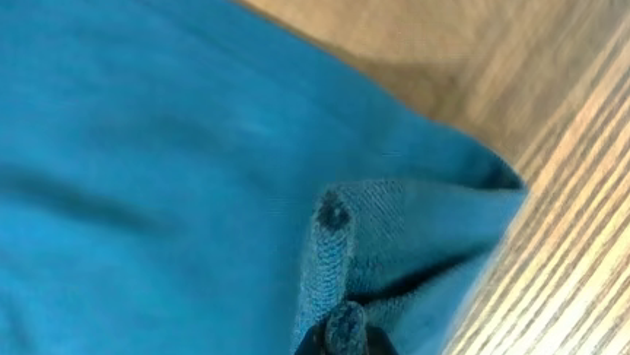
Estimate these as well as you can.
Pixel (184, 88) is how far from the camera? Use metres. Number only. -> 0.203
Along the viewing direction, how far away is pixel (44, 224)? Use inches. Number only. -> 9.4
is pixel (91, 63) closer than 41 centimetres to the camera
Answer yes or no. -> yes
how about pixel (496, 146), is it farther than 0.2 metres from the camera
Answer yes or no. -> no
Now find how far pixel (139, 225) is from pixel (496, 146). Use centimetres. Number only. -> 15.8
